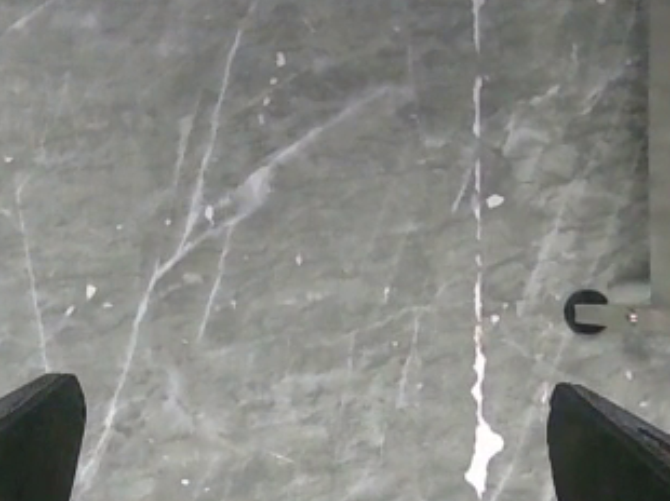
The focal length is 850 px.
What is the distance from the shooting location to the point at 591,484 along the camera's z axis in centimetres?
12.4

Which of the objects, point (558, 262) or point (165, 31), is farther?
point (558, 262)

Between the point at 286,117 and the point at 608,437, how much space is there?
1.051 feet

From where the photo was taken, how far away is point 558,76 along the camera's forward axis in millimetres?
446

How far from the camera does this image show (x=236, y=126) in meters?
0.41

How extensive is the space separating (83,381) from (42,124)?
0.401ft

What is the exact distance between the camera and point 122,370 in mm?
400

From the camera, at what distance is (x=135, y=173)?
40.4 cm

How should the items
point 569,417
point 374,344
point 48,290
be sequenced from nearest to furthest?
point 569,417 < point 48,290 < point 374,344

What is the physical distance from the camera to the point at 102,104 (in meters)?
0.40

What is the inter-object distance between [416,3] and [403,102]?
51mm

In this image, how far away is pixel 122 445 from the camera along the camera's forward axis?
399mm

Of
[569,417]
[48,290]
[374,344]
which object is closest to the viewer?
[569,417]

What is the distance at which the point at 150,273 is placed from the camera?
40.4cm

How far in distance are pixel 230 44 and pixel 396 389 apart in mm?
189

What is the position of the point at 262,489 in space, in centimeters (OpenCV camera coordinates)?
(-3.6, 11.8, 41.1)

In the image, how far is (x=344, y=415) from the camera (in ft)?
1.38

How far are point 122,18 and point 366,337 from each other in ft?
0.64

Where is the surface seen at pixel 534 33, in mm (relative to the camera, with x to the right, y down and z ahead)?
(103, -112, 444)

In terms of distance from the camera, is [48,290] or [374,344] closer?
[48,290]

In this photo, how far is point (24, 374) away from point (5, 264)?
0.05 metres

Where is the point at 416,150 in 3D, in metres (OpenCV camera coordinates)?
(0.041, -0.050, 0.431)

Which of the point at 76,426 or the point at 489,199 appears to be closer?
the point at 76,426
